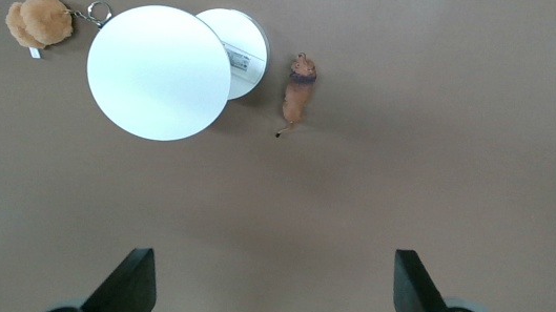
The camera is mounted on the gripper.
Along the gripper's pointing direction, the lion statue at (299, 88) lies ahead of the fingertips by 35 cm.
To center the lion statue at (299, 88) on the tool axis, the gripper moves 1 cm to the right and 5 cm up.
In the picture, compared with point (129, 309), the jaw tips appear higher.
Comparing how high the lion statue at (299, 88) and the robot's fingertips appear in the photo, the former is higher.
